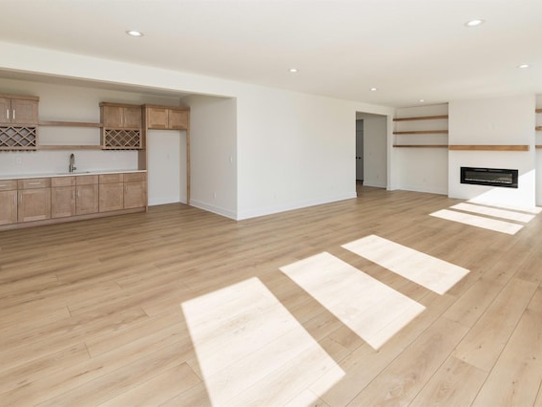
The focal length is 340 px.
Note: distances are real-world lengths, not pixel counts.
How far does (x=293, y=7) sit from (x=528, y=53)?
344 centimetres

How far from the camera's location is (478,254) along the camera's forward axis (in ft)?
13.9

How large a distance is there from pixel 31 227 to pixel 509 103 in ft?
33.4

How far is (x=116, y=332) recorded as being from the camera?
2.54m

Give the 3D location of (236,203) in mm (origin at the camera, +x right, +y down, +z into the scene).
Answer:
(-662, -9, 6441)

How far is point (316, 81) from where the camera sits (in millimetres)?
6063

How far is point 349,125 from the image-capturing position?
852cm

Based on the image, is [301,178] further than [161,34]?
Yes

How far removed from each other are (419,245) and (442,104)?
620cm

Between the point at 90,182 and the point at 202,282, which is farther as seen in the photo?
the point at 90,182

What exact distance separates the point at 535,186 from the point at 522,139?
114 centimetres

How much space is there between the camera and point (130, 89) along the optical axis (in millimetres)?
7086

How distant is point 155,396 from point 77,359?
706mm

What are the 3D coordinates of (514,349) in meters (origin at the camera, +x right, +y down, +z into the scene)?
(1.66, 0.99, 2.25)

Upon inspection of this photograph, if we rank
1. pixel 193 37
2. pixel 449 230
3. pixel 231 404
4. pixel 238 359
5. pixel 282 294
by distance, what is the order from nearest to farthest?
1. pixel 231 404
2. pixel 238 359
3. pixel 282 294
4. pixel 193 37
5. pixel 449 230

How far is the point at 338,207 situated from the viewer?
24.7ft

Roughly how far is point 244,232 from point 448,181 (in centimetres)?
628

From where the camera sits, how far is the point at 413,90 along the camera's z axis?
23.0 feet

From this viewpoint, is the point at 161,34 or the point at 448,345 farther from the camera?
the point at 161,34

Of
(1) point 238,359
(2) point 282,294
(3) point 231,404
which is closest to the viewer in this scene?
(3) point 231,404

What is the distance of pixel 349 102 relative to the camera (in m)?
8.46

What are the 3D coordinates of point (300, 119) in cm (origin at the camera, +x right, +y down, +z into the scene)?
(64, -183, 734)

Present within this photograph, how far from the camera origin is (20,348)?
92.2 inches
